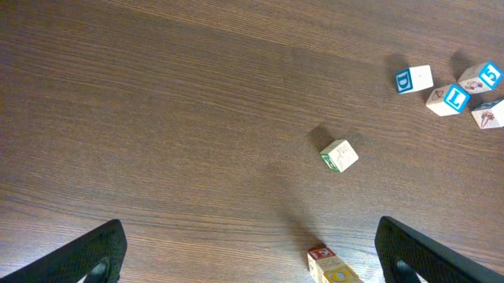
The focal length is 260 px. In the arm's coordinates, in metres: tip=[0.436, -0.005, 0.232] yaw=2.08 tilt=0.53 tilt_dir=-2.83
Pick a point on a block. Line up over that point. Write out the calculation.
Block: at (449, 98)
Spot straight below the gripper: (230, 180)
Offset right in the picture ≈ 0.292 m
Offset up in the picture ≈ 0.112 m
Picture right, in the arm's axes = (cos(yaw), sin(yaw)) = (cos(2.08), sin(2.08)) = (-0.487, 0.873)
Picture up, in the arm's axes = (-sin(yaw), cos(yaw)) = (-0.873, -0.487)
Move = offset right × picture right + offset up × picture up = 0.292 × (-0.487, 0.873) + 0.112 × (-0.873, -0.487) = (-0.240, 0.200) m
Target = tip + move = (0.436, -0.005) + (-0.240, 0.200) = (0.196, 0.195) m
Length of the move = √((-0.240)² + 0.200²) = 0.312 m
Lined up before moving (within 0.02 m)? 0.312 ≥ 0.02, so no
